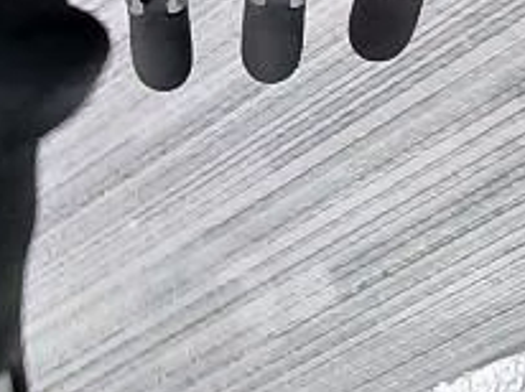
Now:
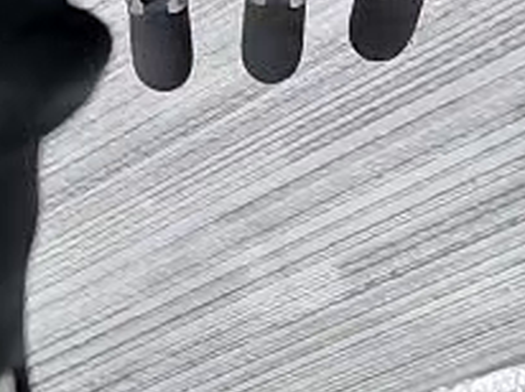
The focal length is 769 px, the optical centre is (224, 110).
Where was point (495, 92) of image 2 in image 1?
[469, 85]
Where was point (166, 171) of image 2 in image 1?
[149, 191]
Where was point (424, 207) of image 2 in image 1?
[409, 204]
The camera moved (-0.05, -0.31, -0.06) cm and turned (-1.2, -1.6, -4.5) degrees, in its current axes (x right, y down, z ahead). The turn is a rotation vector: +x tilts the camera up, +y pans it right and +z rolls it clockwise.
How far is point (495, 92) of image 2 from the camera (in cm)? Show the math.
Match in image 1: (469, 85)
Lens distortion: small
Without the rotation = (469, 85) rotated by (1.2, 1.6, 4.5) degrees = (495, 89)
Parallax in y = 89 − 92 = -3 px, too small to triangulate
Depth by eye ≈ 56.0 cm
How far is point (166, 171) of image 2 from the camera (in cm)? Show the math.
Match in image 1: (149, 191)
Lens distortion: small
Without the rotation = (149, 191) rotated by (1.2, 1.6, 4.5) degrees = (165, 169)
Parallax in y = 169 − 171 = -2 px, too small to triangulate
Depth by eye ≈ 65.6 cm
